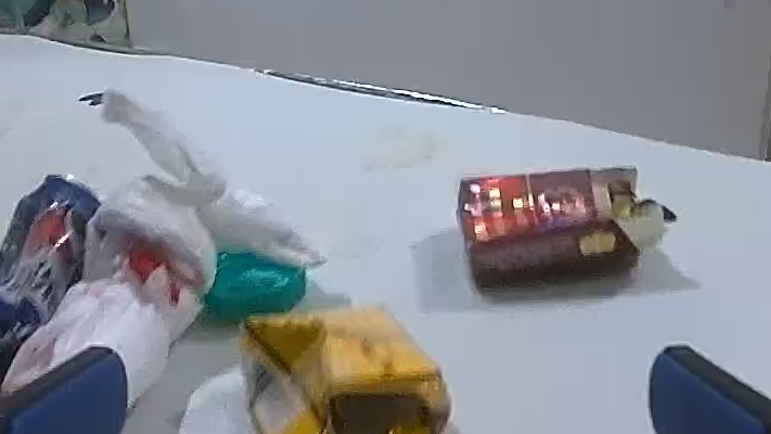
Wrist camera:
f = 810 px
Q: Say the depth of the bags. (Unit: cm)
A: 30.5 centimetres, roughly.
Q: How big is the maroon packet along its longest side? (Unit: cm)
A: Approximately 9.3 centimetres.
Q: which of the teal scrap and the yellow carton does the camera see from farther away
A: The teal scrap is farther.
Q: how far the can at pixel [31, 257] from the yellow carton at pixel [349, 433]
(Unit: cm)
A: Best guess: 16.5 centimetres.
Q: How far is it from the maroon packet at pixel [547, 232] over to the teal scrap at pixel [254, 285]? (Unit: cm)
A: About 12.6 centimetres apart.
